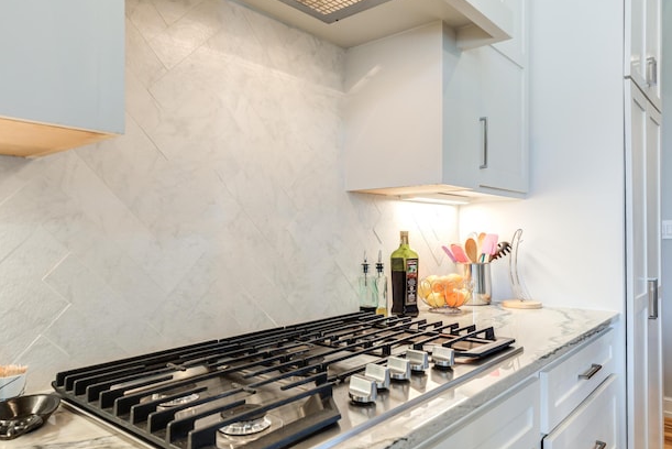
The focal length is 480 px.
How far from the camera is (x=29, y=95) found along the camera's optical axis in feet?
2.07

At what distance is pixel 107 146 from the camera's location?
1.06m

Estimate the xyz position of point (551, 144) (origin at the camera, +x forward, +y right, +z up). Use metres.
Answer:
(2.04, 0.91, 0.34)

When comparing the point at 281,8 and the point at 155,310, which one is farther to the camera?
the point at 281,8

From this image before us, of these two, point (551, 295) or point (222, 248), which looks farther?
point (551, 295)

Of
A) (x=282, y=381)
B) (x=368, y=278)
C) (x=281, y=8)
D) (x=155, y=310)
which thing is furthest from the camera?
(x=368, y=278)

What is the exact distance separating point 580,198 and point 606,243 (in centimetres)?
21

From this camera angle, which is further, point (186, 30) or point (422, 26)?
point (422, 26)

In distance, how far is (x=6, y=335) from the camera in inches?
35.6

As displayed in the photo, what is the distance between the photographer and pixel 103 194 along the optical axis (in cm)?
106

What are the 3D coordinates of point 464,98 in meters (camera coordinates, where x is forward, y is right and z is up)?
(1.63, 0.44, 0.43)

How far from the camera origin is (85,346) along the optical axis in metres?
1.02

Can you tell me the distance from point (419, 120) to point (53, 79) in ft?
3.67

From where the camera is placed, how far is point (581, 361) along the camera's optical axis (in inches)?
57.0

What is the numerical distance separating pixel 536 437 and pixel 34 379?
112cm

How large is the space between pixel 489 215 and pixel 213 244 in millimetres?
1391

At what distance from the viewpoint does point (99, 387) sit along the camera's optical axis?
82cm

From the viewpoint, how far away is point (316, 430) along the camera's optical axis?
0.68m

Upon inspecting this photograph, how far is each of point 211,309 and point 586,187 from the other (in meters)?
1.56

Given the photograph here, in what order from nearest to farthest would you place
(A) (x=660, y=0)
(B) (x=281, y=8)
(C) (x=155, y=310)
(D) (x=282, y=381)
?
(D) (x=282, y=381)
(C) (x=155, y=310)
(B) (x=281, y=8)
(A) (x=660, y=0)

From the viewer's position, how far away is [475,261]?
6.75 ft

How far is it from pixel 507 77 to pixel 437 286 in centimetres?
87

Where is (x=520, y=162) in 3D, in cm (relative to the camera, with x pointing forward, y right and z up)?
(200, 77, 26)
